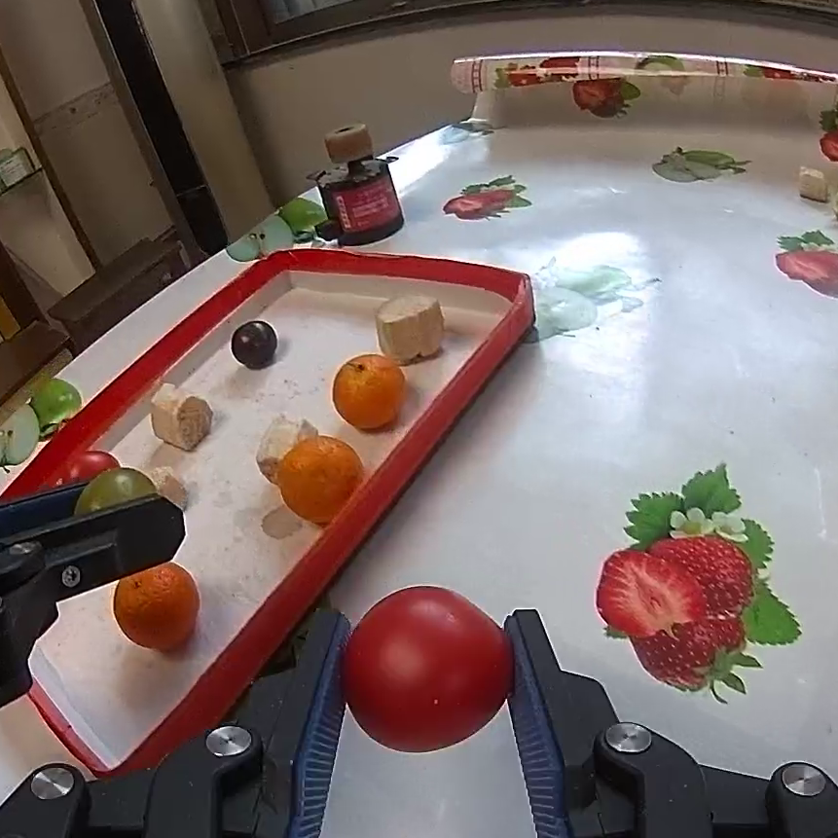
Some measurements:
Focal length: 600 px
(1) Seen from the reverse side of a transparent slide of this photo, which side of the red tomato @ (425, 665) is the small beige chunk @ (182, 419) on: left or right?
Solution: Right
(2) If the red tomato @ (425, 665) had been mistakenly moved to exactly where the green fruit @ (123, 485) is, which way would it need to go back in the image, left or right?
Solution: Right
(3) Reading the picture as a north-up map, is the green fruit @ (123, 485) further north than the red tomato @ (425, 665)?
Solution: Yes
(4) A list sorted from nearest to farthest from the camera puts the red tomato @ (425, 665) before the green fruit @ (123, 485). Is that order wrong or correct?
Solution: Correct
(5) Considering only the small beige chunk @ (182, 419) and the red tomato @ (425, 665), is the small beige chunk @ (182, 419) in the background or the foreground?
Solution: The background
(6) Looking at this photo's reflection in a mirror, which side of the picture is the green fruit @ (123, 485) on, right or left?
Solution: Right
